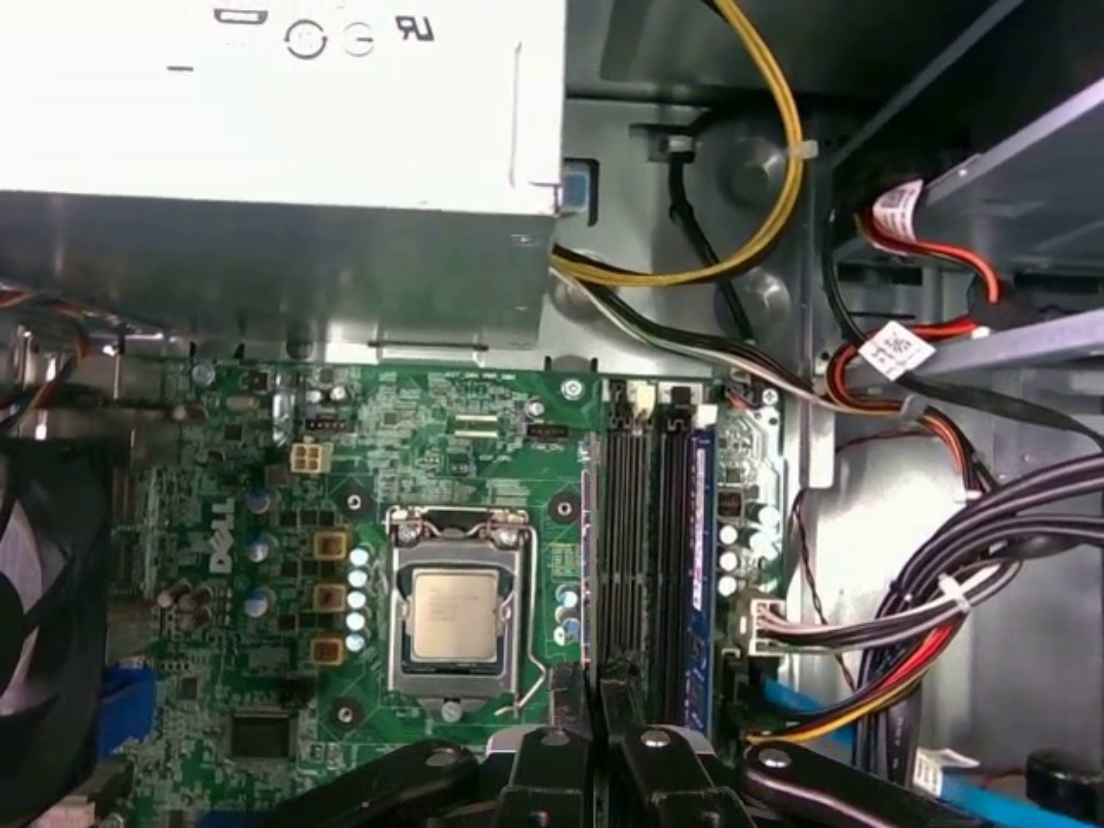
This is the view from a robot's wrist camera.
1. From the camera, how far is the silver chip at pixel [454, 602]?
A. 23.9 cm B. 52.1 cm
A
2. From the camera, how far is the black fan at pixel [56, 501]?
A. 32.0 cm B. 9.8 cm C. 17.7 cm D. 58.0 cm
C
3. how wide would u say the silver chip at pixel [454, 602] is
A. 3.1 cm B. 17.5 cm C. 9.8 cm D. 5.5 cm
A
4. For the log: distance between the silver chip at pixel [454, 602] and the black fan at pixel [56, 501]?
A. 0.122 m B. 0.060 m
A
